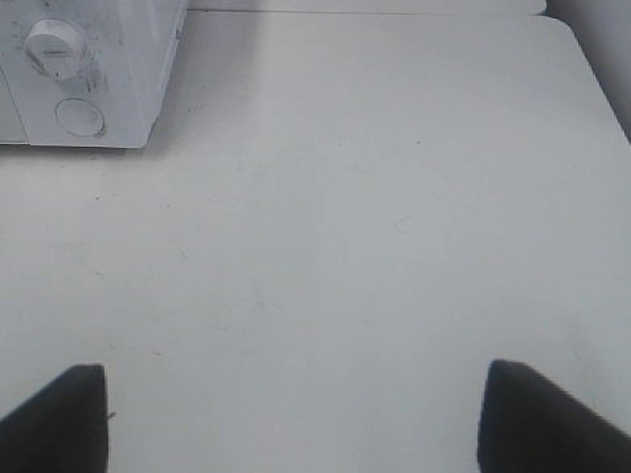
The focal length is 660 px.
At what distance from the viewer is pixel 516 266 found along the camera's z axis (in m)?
0.468

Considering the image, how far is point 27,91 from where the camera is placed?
48.2 cm

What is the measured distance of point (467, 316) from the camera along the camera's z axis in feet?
1.428

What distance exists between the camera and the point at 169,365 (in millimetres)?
404

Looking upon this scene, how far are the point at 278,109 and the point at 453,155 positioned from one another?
0.519 ft

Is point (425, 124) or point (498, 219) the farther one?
point (425, 124)

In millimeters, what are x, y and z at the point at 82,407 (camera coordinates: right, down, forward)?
(-37, 27, 103)

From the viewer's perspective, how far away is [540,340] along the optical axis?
0.425 m

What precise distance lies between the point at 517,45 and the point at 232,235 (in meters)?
0.374

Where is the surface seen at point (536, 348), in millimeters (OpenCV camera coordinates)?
(138, 70, 420)

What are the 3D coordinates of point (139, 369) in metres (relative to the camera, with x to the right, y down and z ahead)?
(-0.108, 0.082, 0.402)

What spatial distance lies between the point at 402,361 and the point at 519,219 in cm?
16.0

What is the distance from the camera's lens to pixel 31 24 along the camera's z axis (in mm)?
441

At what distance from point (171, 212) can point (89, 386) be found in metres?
0.398

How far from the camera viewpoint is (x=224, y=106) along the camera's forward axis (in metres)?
0.587

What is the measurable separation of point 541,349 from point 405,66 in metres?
0.324

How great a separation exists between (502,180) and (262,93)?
22.6 centimetres

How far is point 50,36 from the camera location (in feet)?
1.413

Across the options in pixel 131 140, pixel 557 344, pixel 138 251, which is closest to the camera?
pixel 557 344

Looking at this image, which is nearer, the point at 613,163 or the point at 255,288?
the point at 255,288

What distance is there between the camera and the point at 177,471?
0.359 m

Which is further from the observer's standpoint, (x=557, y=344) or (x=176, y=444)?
(x=557, y=344)

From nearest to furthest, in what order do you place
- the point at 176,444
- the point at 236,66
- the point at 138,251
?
the point at 176,444, the point at 138,251, the point at 236,66
